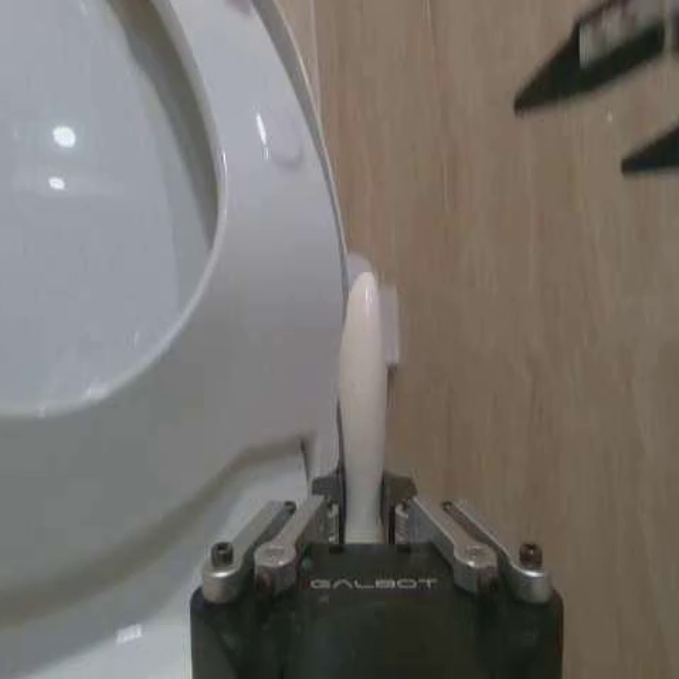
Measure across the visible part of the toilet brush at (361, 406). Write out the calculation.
Actual size: about 1.8 cm
Opposite edges: (339, 406), (386, 406)
Apparent size = 386 - 339 = 47 px
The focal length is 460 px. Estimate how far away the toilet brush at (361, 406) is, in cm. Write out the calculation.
Distance = focal length * actual size / apparent size = 460 * 1.8 / 47 = 17.6 cm
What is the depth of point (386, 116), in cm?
68.9
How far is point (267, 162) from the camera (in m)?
0.308
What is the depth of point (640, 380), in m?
0.440
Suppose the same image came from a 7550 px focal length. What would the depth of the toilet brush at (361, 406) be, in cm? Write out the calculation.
Distance = focal length * actual size / apparent size = 7550 * 1.8 / 47 = 289.1 cm
